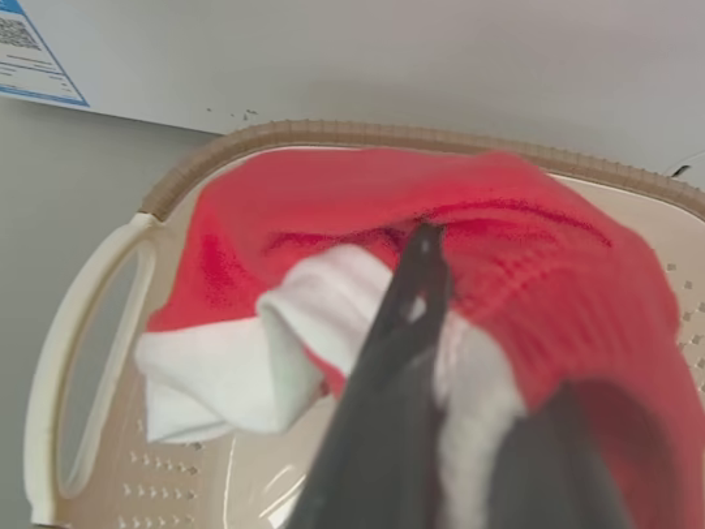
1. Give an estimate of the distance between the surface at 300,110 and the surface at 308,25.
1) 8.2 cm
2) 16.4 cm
1
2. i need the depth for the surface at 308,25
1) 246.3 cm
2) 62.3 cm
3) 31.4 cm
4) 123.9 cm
3
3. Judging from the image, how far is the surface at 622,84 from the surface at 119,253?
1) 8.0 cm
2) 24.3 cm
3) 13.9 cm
2
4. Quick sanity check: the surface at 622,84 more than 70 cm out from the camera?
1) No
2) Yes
1
